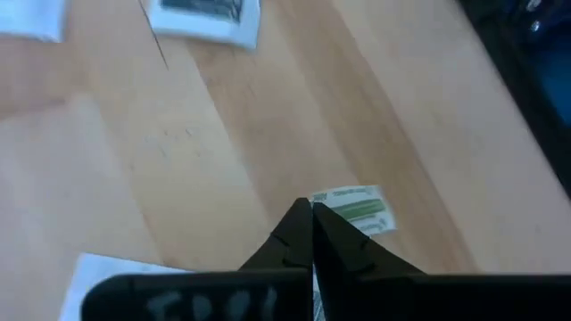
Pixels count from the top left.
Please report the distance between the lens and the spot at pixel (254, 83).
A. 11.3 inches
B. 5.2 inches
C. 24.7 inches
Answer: B
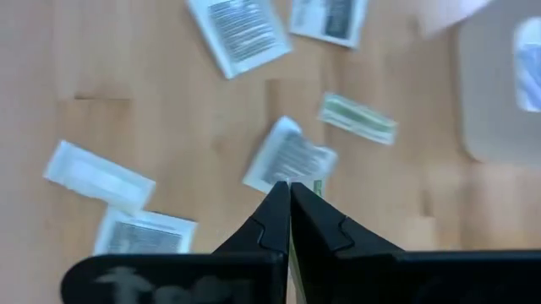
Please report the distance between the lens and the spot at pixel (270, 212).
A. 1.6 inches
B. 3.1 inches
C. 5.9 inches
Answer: B
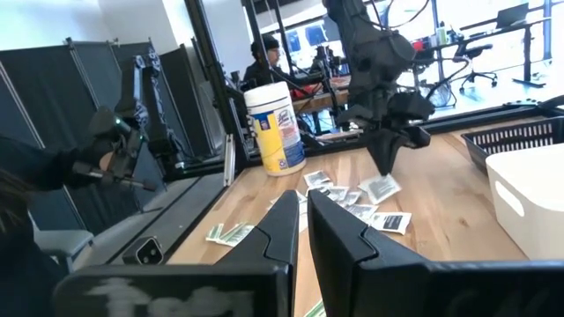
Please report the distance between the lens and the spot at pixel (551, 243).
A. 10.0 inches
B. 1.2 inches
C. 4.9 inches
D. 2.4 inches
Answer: A
